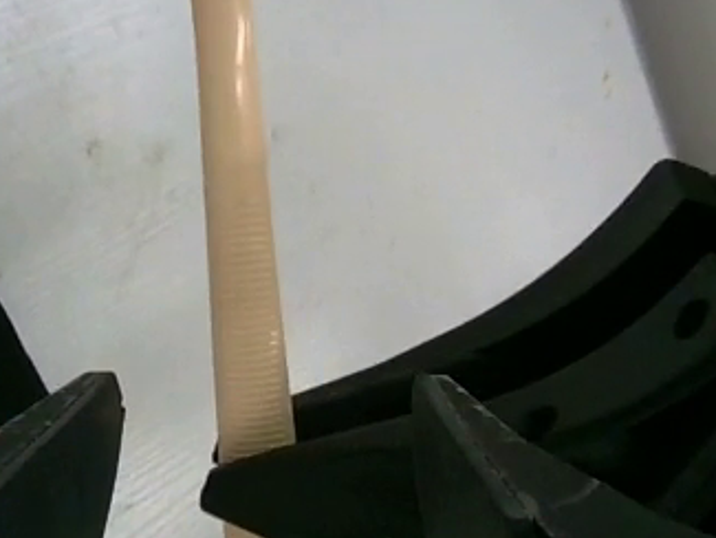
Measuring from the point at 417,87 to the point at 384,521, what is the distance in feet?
1.133

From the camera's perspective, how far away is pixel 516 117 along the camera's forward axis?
1.749 feet

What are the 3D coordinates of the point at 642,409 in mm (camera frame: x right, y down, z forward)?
(47, 23, 145)

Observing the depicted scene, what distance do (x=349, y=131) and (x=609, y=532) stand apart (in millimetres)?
398

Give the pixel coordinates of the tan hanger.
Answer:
(230, 199)

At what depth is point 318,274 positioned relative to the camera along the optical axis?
45.5 cm

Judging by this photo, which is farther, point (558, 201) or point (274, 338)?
point (558, 201)

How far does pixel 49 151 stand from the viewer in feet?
1.234

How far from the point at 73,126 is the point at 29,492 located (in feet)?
1.026

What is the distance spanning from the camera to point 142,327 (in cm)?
40.0

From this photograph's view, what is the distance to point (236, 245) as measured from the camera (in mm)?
187

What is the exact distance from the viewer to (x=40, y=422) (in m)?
0.112

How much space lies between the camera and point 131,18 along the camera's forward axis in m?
0.397

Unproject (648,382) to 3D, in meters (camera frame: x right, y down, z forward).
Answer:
(0.048, 0.019, 0.145)

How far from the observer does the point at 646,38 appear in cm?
60.6

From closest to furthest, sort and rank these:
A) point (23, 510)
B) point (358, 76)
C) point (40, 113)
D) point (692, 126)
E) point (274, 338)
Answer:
1. point (23, 510)
2. point (274, 338)
3. point (40, 113)
4. point (358, 76)
5. point (692, 126)

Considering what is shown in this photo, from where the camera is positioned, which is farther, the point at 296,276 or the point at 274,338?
the point at 296,276

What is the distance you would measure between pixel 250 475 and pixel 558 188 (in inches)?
16.07
